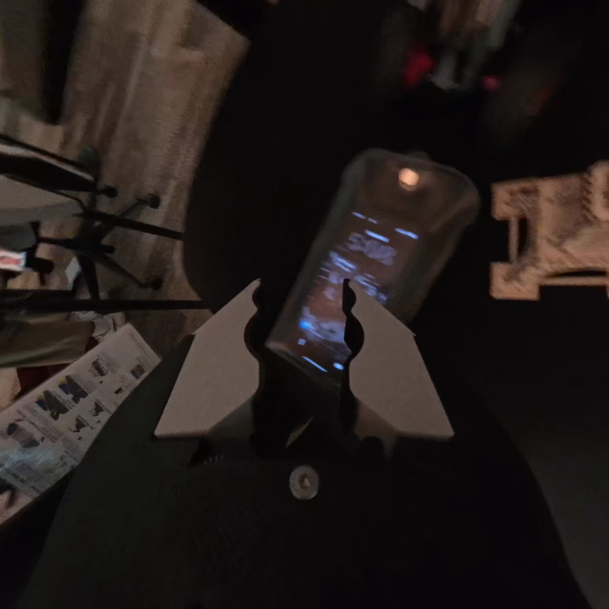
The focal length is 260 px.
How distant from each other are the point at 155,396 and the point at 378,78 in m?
0.30

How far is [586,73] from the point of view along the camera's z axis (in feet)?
0.56

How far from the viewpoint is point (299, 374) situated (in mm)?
284

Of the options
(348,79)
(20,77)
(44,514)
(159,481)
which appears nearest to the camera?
(159,481)

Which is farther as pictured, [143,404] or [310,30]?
[310,30]

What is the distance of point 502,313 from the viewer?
0.635ft

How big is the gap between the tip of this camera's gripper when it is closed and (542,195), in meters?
0.15

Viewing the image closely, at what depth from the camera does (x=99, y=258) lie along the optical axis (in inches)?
46.39

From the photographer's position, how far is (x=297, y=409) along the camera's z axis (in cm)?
39.2

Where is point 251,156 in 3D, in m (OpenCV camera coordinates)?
(-0.061, -0.169, 0.292)

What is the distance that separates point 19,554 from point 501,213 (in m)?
0.62

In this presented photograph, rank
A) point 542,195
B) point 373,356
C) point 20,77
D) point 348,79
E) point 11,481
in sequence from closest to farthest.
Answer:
point 373,356 < point 542,195 < point 20,77 < point 348,79 < point 11,481

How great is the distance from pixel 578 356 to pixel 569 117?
0.17 metres

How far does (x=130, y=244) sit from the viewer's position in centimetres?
134.6

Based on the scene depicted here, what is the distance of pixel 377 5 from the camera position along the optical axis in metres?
0.23

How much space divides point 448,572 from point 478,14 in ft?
0.75

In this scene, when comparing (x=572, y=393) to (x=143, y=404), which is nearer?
(x=143, y=404)

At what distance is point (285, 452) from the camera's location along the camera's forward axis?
38.9cm

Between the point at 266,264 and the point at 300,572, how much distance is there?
0.27 metres

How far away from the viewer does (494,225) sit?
0.20 meters

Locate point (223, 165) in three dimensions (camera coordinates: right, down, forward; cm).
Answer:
(-9.7, -16.8, 30.8)

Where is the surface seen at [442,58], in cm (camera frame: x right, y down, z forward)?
(9.3, -16.6, 17.2)

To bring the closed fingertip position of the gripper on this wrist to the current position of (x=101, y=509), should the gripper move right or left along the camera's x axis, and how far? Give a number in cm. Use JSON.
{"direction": "left", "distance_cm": 3.9}

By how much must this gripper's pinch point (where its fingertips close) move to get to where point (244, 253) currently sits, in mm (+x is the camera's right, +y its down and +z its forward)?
(-72, -46, 151)

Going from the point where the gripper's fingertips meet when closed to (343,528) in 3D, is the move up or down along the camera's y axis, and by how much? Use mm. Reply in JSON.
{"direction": "down", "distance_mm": 53}

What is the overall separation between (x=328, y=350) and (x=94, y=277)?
58.05 inches
